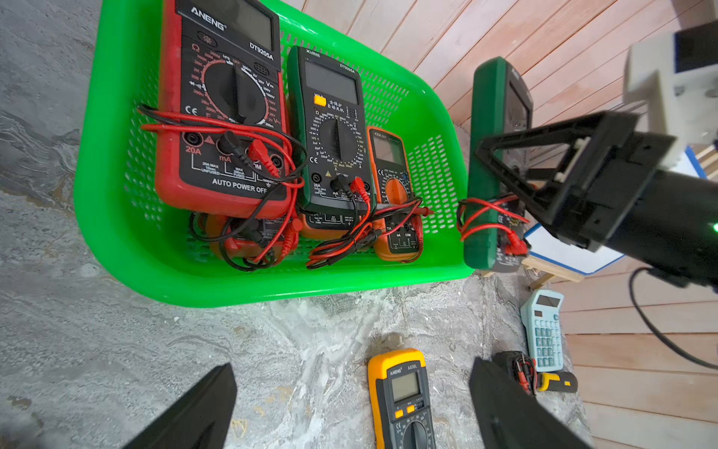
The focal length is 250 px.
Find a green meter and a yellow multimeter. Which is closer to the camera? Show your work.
Green meter: pixel (502, 103), depth ≈ 20.4 cm
Yellow multimeter: pixel (397, 368), depth ≈ 28.0 cm
Depths: 20.4 < 28.0
Closer: green meter
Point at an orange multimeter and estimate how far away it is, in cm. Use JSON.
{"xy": [397, 247], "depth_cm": 31.7}
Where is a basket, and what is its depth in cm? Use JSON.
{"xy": [138, 239], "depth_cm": 14.6}
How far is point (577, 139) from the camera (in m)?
0.153
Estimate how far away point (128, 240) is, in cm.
13.7
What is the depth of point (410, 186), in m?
0.360
